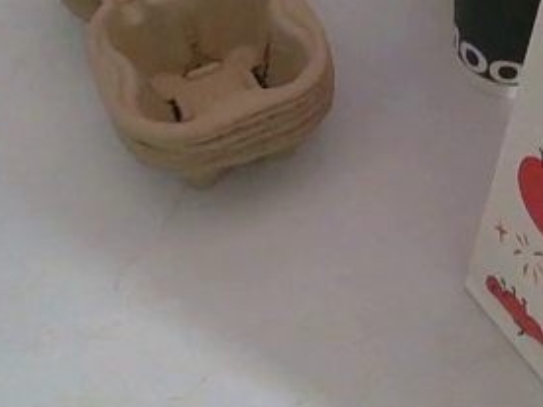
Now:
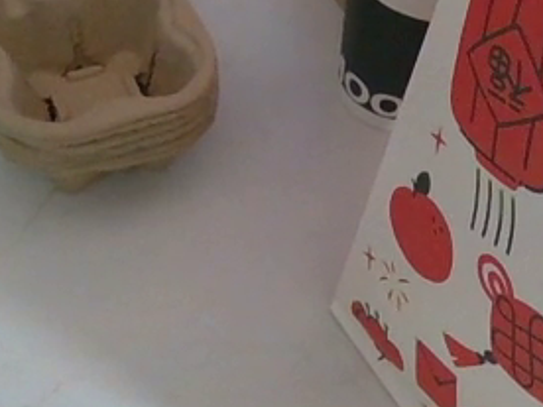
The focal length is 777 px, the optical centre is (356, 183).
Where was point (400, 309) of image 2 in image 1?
[537, 283]
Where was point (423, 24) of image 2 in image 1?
out of view
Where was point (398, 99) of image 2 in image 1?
[518, 65]
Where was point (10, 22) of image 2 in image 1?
[130, 30]
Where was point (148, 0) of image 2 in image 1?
out of view
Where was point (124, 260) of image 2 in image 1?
[258, 251]
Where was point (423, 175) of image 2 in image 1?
out of view
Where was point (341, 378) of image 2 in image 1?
[481, 356]
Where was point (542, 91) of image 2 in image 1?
out of view
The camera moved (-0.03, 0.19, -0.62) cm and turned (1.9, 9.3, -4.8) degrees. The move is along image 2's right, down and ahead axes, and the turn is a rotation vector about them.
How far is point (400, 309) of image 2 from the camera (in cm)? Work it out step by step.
Same point in image 1: (537, 283)
Lens distortion: small
Without the rotation = (537, 283) rotated by (-1.9, -9.3, 4.8) degrees = (399, 316)
Parallax in y = 316 - 309 = 7 px, too small to triangulate
Depth by eye ~ 30.2 cm
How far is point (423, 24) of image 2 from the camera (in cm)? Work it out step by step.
Same point in image 1: out of view, so can't triangulate
Depth by eye ~ 37.1 cm
